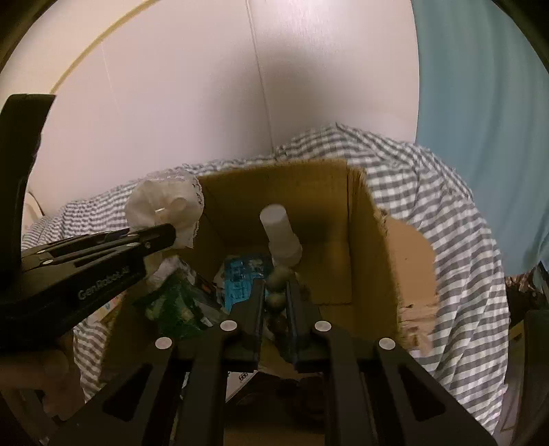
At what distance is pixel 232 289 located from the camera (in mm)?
281

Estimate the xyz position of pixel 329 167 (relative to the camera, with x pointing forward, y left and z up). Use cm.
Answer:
(22.0, -6.2, 6.9)

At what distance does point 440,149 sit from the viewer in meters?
0.36

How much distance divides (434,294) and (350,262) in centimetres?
17.8

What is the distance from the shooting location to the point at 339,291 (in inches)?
10.24

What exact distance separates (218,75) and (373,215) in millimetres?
393

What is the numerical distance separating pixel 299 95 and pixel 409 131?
0.25 m

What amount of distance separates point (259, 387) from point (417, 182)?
1.077ft

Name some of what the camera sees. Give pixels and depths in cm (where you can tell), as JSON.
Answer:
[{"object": "blue packet", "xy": [242, 278], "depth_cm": 29.1}, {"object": "white plastic bottle", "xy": [280, 233], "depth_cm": 25.2}, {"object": "box", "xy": [401, 261], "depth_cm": 11.6}, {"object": "green packet", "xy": [172, 305], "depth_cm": 16.3}, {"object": "cloth", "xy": [165, 209]}]

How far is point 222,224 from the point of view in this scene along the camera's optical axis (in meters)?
0.30

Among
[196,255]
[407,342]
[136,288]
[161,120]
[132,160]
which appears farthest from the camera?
[132,160]

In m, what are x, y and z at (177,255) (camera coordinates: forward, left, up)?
(0.237, 0.115, -0.030)

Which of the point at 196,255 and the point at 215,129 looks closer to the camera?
the point at 196,255

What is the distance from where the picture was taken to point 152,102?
366 mm

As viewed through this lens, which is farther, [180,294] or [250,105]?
[250,105]

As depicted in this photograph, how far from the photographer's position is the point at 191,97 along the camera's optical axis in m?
0.36

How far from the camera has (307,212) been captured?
272mm

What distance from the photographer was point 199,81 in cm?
33.8
